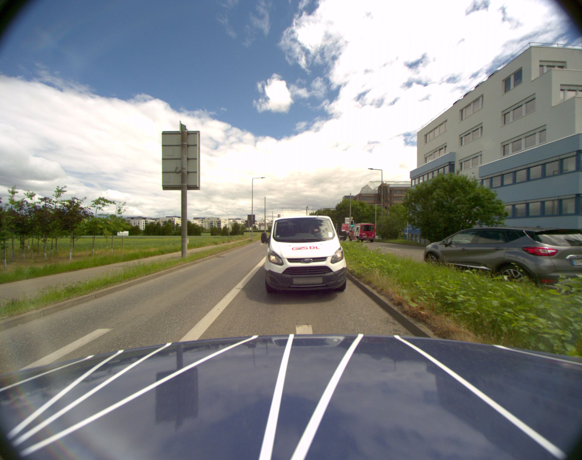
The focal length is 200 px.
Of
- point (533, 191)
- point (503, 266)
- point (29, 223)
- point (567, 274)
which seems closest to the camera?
point (567, 274)

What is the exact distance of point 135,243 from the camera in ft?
94.7

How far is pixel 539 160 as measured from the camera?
1969 cm

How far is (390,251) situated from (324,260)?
12.9 metres

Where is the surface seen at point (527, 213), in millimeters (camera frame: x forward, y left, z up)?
(20873, -24028, 1949)

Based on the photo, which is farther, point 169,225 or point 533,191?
point 169,225

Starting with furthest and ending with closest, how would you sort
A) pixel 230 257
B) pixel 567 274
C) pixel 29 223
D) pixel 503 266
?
pixel 29 223, pixel 230 257, pixel 503 266, pixel 567 274

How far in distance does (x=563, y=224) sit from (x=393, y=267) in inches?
942

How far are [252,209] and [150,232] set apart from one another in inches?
2186

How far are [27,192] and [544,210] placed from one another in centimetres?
4937

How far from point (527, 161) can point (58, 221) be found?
42074 mm

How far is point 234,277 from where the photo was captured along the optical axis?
7.52 meters

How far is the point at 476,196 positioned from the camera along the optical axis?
1408cm

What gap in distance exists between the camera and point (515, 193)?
21.9 meters

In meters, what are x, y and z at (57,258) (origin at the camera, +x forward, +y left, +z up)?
(18.44, 21.19, -2.33)

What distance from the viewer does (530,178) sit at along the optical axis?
20.8 meters

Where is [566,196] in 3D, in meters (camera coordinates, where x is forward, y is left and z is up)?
(17.85, -23.99, 3.12)

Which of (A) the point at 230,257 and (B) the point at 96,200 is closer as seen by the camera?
(A) the point at 230,257

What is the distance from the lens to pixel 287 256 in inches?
176

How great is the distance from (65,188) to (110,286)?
67.9ft

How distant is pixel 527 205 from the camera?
20861 millimetres

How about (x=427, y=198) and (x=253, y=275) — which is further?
(x=427, y=198)

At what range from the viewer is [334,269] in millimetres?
4548
